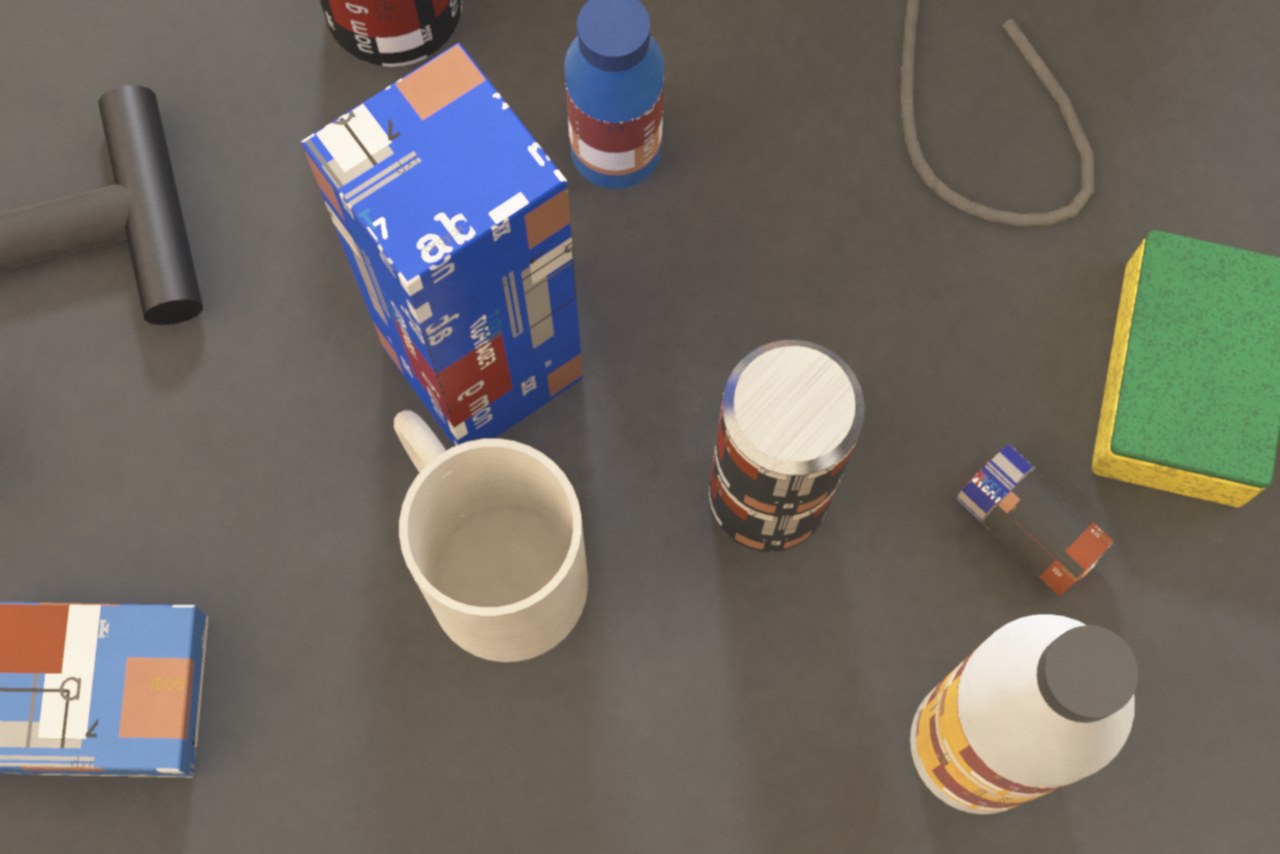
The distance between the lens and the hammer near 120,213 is 31.2 inches.
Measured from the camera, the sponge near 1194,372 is 29.8 inches away.
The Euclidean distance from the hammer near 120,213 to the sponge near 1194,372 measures 18.9 inches.
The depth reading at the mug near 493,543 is 30.2 inches.
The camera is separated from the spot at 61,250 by 31.4 inches.
